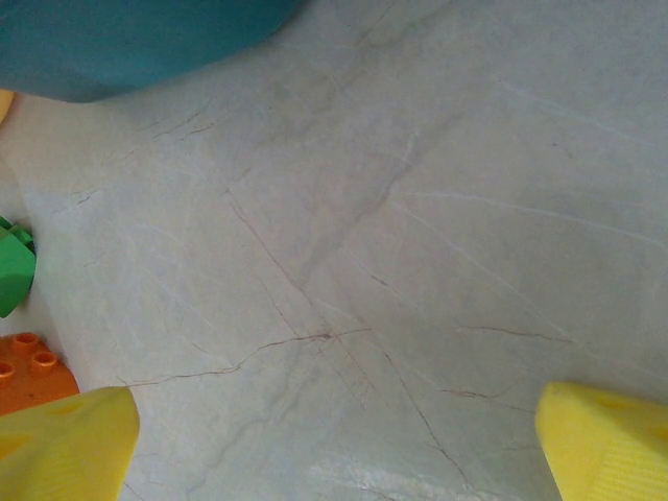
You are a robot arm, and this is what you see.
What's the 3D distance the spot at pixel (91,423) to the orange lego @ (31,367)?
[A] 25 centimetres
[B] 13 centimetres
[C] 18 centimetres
[B] 13 centimetres

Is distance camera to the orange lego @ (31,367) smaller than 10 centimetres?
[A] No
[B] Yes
[A] No

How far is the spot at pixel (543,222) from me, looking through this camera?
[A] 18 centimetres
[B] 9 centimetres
[B] 9 centimetres

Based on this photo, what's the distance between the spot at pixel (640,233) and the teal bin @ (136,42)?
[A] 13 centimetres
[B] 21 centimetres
[A] 13 centimetres

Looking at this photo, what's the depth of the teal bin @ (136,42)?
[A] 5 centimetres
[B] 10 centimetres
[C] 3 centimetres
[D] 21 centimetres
[B] 10 centimetres

